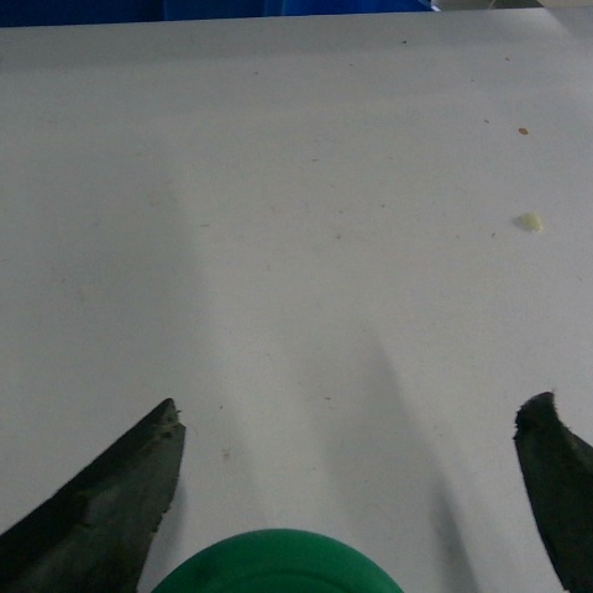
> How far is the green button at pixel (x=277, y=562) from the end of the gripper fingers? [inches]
Roughly 1.3 inches
